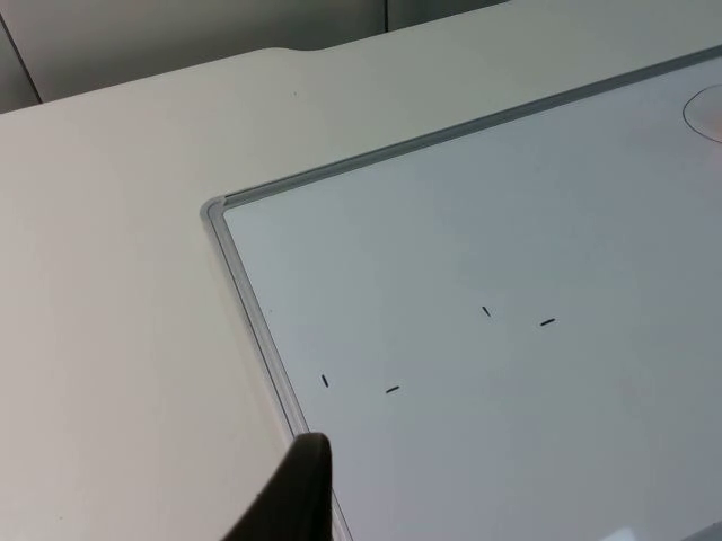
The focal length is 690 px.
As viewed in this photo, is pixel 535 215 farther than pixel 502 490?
Yes

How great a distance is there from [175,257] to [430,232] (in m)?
0.202

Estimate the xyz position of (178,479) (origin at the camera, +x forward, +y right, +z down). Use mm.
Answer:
(423, -113, 120)

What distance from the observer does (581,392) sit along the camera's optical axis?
0.441 m

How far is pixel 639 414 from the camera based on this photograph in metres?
0.429

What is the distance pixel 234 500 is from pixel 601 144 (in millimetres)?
424

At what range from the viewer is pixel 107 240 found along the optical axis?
0.566 metres

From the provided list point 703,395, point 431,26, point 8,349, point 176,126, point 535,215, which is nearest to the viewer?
point 703,395

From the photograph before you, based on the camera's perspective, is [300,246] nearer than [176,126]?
Yes

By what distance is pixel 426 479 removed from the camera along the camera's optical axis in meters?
0.409

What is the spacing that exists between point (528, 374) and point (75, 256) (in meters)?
0.362

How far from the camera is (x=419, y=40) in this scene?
74.7 centimetres

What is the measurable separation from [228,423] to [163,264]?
0.525 feet

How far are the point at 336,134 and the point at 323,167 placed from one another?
52mm

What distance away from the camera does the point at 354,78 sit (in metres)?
0.706

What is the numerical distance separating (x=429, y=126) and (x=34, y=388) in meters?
0.395

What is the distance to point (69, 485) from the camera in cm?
42.4

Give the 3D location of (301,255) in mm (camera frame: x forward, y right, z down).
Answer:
(537, -49, -21)

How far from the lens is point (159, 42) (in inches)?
29.76

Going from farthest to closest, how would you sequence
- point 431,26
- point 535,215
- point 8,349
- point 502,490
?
point 431,26, point 535,215, point 8,349, point 502,490

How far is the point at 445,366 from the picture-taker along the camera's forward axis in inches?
18.10

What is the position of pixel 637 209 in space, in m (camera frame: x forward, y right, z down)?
(0.548, 0.215, -0.058)

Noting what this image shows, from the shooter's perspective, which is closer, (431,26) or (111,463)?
(111,463)
